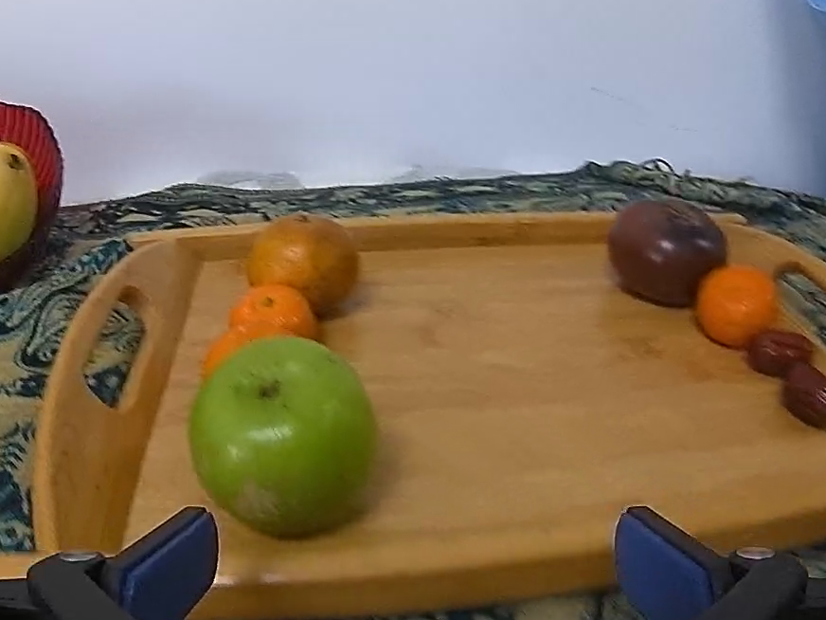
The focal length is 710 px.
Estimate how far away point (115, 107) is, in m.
0.56
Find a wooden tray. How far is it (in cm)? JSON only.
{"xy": [520, 429], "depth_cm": 26.6}
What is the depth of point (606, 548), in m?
0.19
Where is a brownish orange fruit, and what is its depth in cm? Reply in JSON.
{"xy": [304, 261], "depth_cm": 30.9}
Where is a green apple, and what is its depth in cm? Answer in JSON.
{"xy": [283, 436], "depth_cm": 19.1}
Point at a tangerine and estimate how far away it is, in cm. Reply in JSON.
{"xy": [738, 306], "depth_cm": 30.3}
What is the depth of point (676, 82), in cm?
63.6
